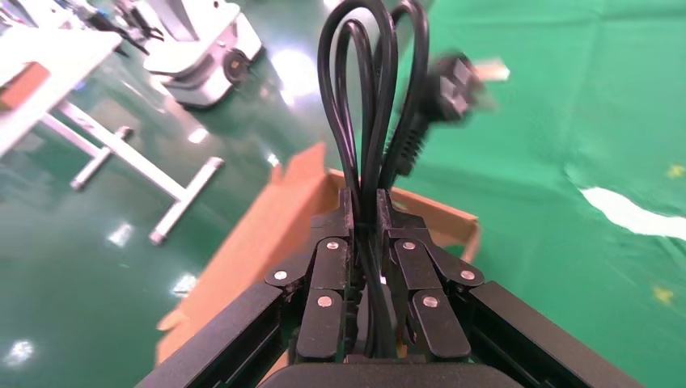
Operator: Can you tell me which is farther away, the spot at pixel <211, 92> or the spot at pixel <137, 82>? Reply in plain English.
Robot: The spot at pixel <137, 82> is more distant.
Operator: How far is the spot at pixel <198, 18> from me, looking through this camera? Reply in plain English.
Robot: About 1.90 m from the camera.
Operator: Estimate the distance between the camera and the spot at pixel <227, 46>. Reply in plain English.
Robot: Somewhere near 2.01 m.
